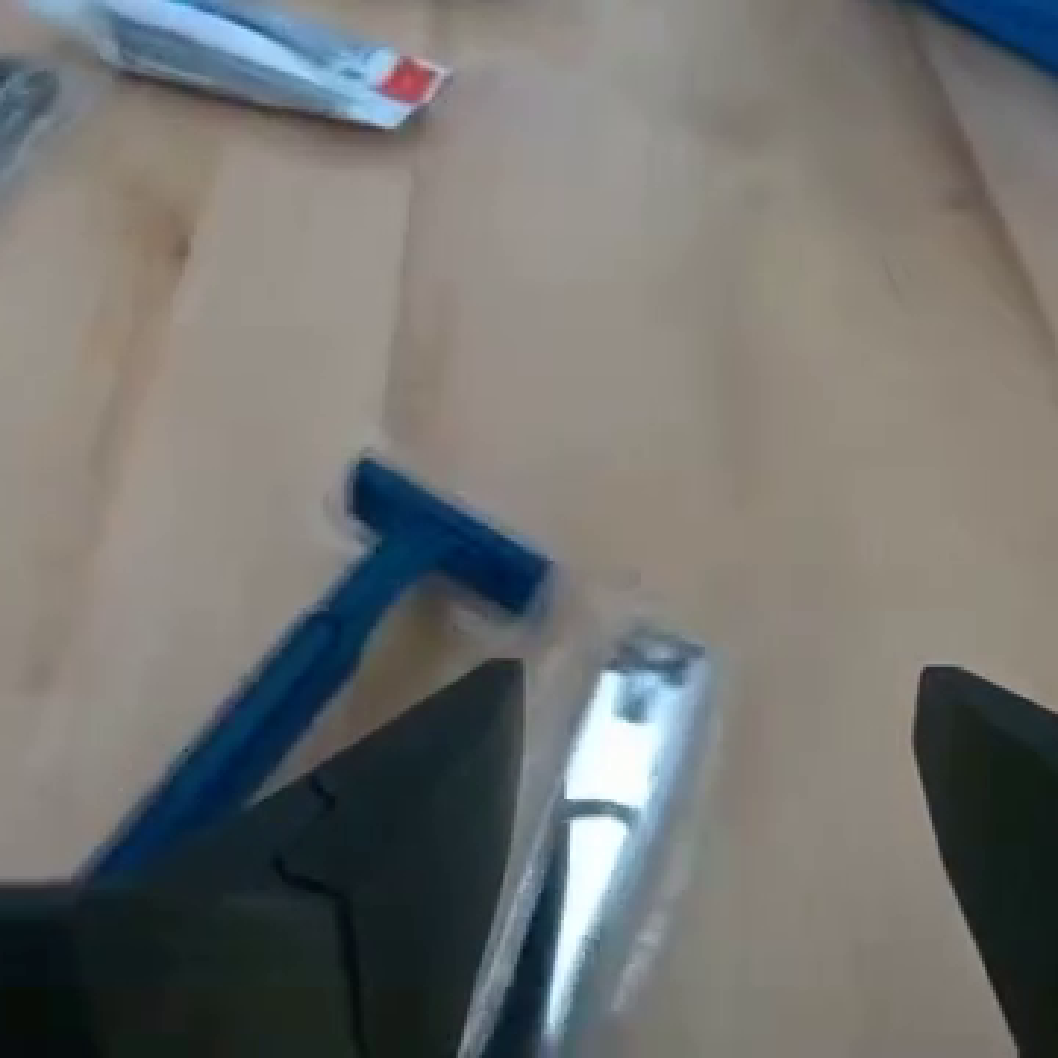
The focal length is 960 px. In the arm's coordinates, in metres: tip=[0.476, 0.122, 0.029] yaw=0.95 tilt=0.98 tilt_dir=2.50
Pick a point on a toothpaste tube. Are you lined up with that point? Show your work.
Toothpaste tube: at (230, 48)
Where the gripper would land if lowered straight down: (714, 814)
Offset right in the picture ≈ -0.110 m
Offset up in the picture ≈ 0.176 m
Picture right, in the arm's axes = (cos(yaw), sin(yaw)) = (cos(0.95), sin(0.95)) = (0.582, 0.813)
Picture up, in the arm's axes = (-sin(yaw), cos(yaw)) = (-0.813, 0.582)
Move = offset right · picture right + offset up · picture up = -0.110 · (0.582, 0.813) + 0.176 · (-0.813, 0.582) = (-0.207, 0.013) m
Goal = tip + move = (0.476, 0.122) + (-0.207, 0.013) = (0.269, 0.135) m
Distance to move = √((-0.207)² + 0.013²) = 0.207 m
Lined up (within 0.02 m)? 0.207 ≥ 0.02, so no
